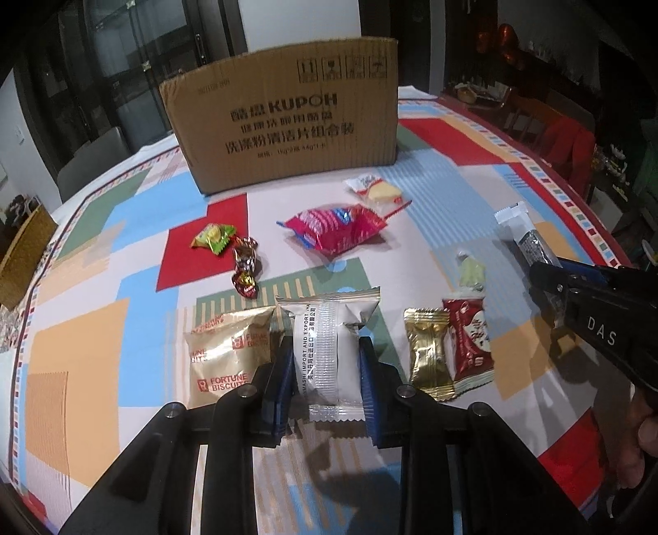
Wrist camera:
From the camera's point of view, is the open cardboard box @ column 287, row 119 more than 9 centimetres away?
Yes
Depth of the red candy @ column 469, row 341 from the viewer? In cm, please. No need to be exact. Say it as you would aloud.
Thirteen centimetres
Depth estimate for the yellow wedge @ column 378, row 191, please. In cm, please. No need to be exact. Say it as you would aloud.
Twenty-three centimetres
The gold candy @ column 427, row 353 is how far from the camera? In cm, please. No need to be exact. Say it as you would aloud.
Fourteen centimetres
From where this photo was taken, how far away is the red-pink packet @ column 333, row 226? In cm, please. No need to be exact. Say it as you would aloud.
Eighteen centimetres
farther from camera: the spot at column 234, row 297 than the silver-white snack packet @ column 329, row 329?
Yes
